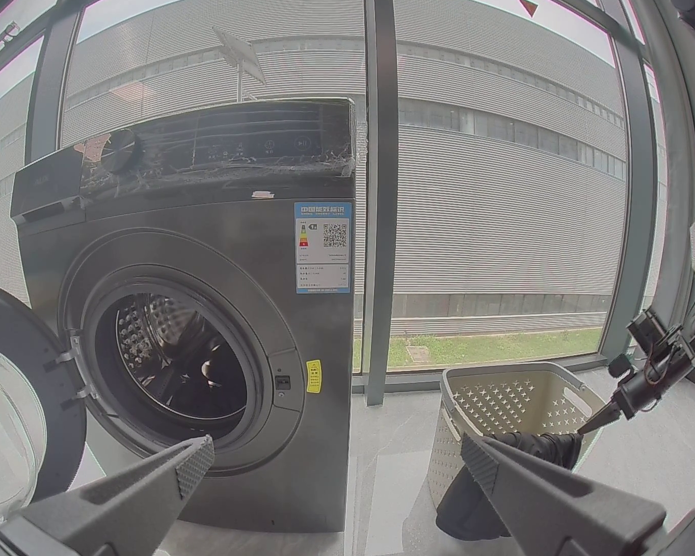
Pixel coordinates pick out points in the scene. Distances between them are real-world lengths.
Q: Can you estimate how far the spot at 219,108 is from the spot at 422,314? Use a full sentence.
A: The distance from the spot at 422,314 to the spot at 219,108 is 97.4cm.
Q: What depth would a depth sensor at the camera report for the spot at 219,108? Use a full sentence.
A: The z-distance from the camera to the spot at 219,108 is 27.4cm.
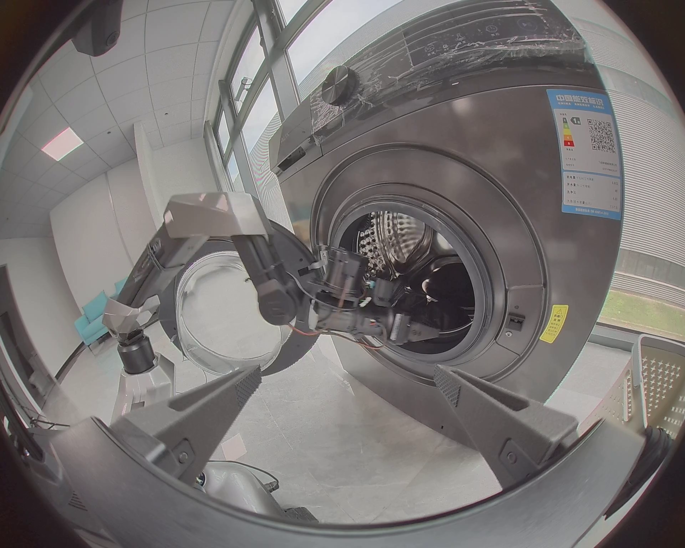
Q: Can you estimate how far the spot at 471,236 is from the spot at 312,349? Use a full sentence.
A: The distance from the spot at 312,349 to the spot at 471,236 is 86.8cm.
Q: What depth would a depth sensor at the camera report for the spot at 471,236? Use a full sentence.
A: The z-distance from the camera to the spot at 471,236 is 18.4cm.
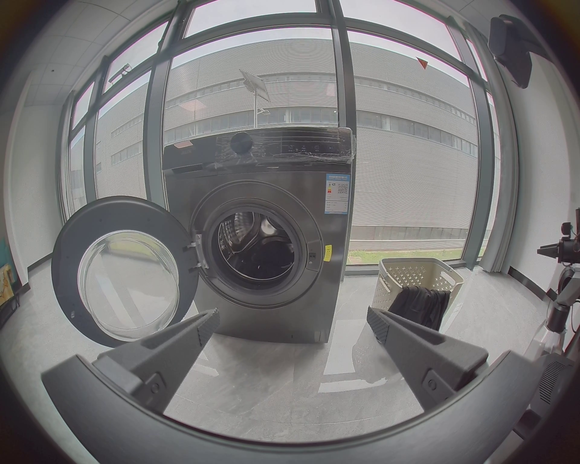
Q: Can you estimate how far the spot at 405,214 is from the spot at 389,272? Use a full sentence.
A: The distance from the spot at 389,272 to the spot at 405,214 is 61.8cm.
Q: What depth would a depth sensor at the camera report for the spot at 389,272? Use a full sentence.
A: The z-distance from the camera to the spot at 389,272 is 69.6cm.
